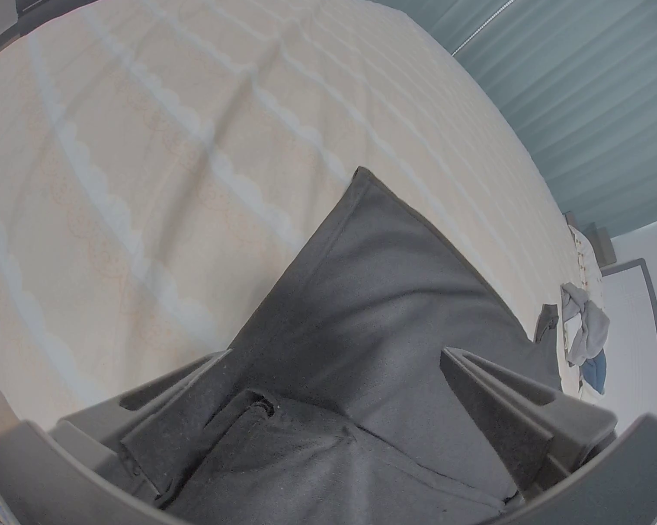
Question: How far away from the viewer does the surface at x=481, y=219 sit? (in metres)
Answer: 0.28 metres

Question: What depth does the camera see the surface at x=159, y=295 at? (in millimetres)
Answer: 103 millimetres

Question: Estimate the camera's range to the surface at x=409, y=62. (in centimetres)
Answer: 35 centimetres

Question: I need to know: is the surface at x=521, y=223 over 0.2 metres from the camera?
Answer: yes

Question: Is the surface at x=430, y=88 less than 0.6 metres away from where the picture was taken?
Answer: yes

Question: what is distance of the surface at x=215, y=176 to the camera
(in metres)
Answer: 0.13 metres

